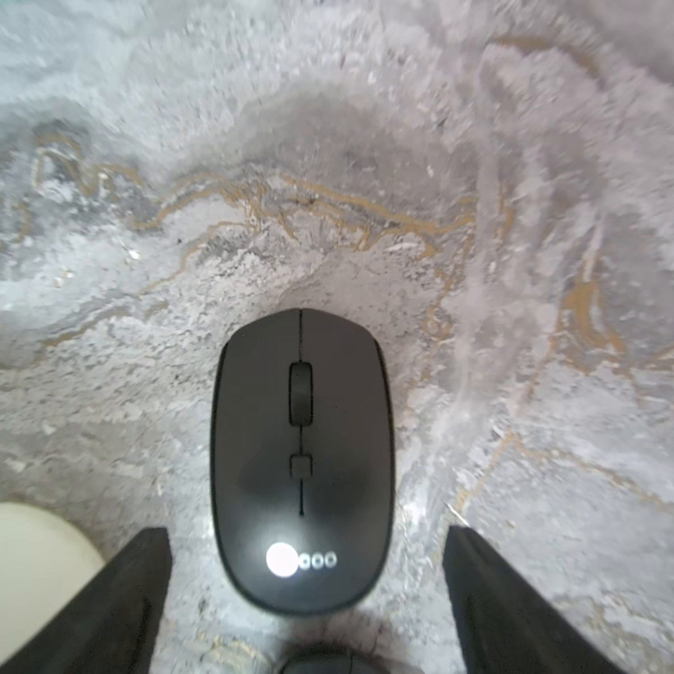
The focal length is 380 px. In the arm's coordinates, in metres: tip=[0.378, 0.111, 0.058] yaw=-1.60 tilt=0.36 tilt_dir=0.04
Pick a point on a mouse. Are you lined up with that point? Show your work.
Mouse: at (304, 452)
Spot straight below the gripper: (314, 503)
Offset right in the picture: about -0.003 m
Offset up in the picture: about 0.014 m
Picture right, in the arm's axes = (cos(yaw), sin(yaw)) = (cos(-1.60), sin(-1.60)) = (-0.029, -1.000)
Picture up, in the arm's axes = (-sin(yaw), cos(yaw)) = (1.000, -0.029)
Move = offset right * picture right + offset up * picture up = -0.003 * (-0.029, -1.000) + 0.014 * (1.000, -0.029) = (0.014, 0.003) m
Goal = tip + move = (0.378, 0.111) + (0.014, 0.003) = (0.392, 0.114) m
Length of the move = sqrt(0.014^2 + 0.003^2) = 0.014 m
Lined up (within 0.02 m)? 0.014 < 0.02, so yes
